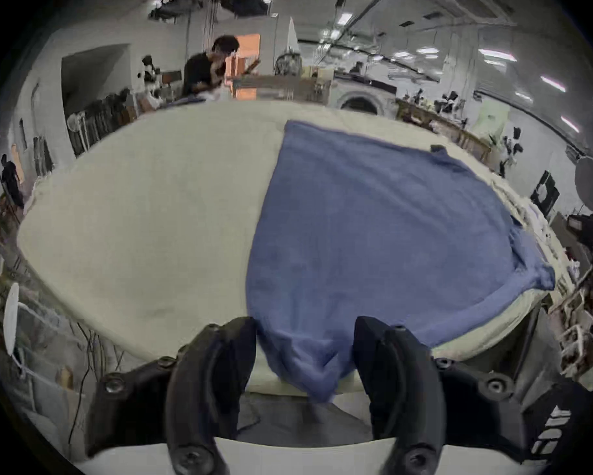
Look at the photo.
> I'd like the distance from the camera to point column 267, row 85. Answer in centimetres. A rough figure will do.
~125 cm
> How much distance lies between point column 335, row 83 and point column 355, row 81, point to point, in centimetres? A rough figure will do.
~17 cm
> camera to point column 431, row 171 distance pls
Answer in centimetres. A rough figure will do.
~34 cm
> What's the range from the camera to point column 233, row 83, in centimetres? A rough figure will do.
~118 cm
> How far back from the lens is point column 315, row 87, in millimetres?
~1280 mm
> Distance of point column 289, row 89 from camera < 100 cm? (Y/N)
N
